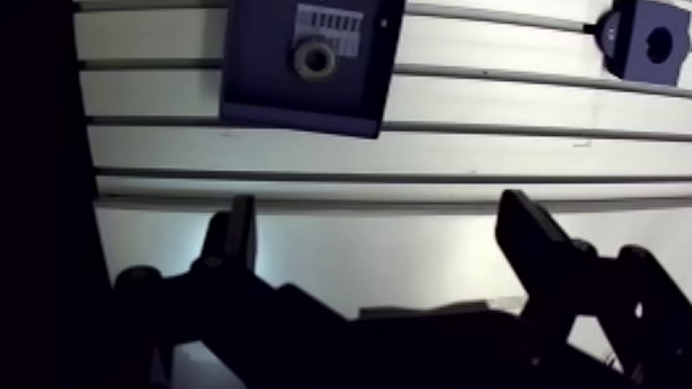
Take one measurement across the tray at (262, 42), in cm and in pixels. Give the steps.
True span ~ 12.6 cm
Edge pixels: (231, 0), (402, 18)
Span in the image = sqrt((402 - 231)**2 + (18 - 0)**2) = 172 px
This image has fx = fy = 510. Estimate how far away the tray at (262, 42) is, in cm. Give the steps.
Distance = focal length * true span / span in the image = 510 * 12.6 / 172 = 37.4 cm
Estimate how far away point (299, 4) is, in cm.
36.9
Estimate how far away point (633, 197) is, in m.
0.453
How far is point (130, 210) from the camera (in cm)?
44.0
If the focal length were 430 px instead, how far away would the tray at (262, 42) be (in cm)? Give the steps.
Distance = focal length * true span / span in the image = 430 * 12.6 / 172 = 31.5 cm
